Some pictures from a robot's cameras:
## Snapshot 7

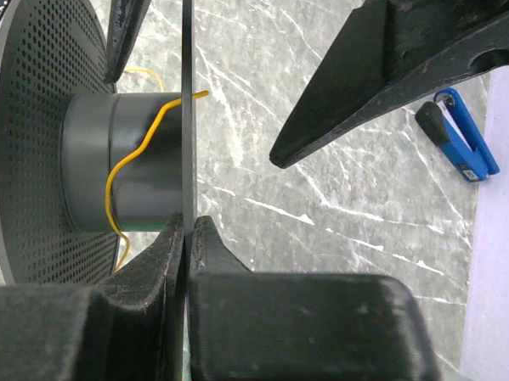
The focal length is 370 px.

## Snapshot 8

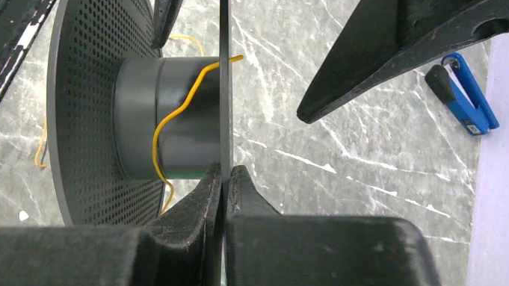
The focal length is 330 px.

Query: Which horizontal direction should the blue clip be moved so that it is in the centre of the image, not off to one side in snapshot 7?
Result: left
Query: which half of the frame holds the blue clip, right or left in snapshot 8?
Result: right
